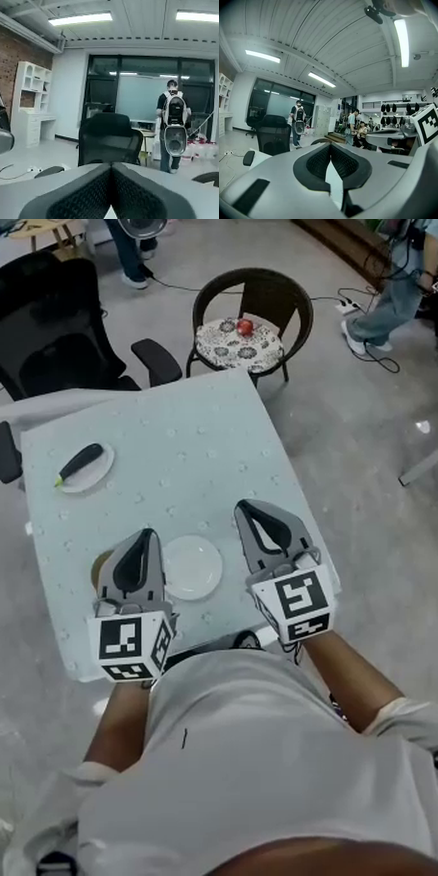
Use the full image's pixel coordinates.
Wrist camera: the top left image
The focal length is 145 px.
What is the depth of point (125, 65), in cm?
404.9
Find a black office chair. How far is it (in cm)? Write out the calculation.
Location: (111, 139)
Edge pixels: (79, 138), (142, 138)
Apparent size = 142 - 79 = 63 px
Real size ≈ 49.8 cm
Distance = focal length · real size / apparent size = 145 · 49.8 / 63 = 114.6 cm
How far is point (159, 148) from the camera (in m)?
2.952
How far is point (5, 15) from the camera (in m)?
2.188
